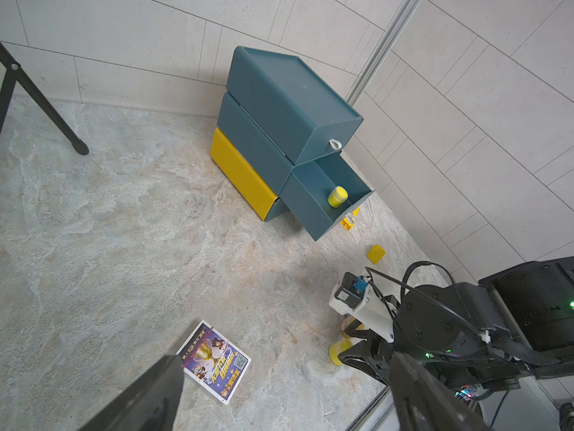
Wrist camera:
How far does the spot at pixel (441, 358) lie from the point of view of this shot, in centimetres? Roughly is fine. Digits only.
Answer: 25
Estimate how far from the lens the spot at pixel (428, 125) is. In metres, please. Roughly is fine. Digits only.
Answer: 0.70
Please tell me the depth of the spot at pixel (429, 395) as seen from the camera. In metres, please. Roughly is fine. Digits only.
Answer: 0.07
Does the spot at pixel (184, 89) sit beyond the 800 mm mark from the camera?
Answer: Nope
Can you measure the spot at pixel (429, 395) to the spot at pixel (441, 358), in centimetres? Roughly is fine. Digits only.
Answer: 24
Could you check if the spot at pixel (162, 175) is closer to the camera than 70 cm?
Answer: Yep
